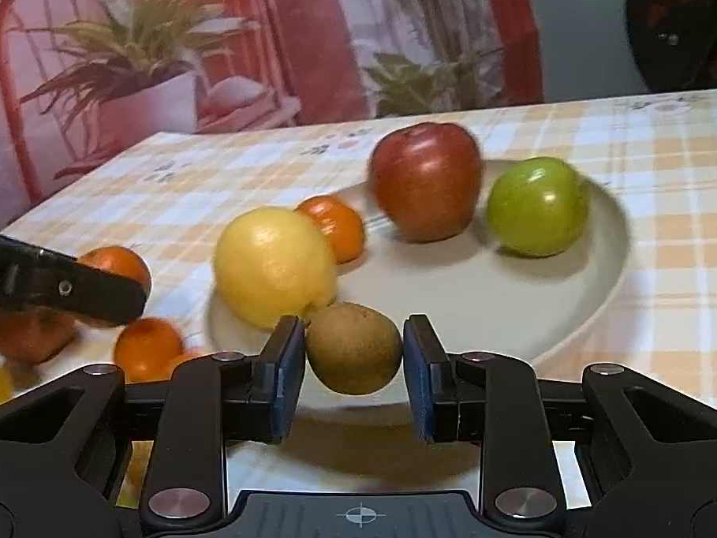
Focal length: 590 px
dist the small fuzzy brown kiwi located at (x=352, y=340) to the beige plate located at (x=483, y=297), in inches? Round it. About 5 inches.
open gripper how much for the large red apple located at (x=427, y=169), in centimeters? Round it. 6 centimeters or so.
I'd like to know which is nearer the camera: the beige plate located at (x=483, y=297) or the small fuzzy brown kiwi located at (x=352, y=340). The small fuzzy brown kiwi is nearer the lens.
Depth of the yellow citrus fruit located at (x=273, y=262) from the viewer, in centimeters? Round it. Maybe 25 centimeters.
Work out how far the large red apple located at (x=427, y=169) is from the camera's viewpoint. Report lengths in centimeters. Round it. Estimated at 28 centimeters.
